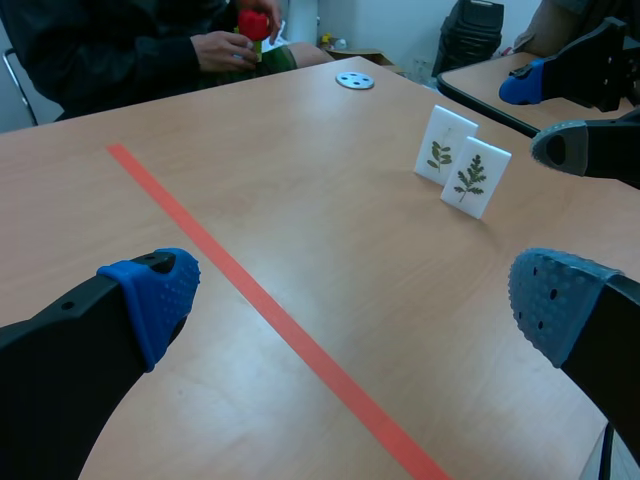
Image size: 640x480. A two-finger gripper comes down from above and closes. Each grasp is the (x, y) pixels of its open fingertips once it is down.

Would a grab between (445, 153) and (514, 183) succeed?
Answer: Yes

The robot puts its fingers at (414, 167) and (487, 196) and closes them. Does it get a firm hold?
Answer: No

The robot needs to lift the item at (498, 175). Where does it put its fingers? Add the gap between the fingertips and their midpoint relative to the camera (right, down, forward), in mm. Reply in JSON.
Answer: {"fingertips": [[449, 154], [509, 183]], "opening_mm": 76, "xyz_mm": [180, -93, 455]}

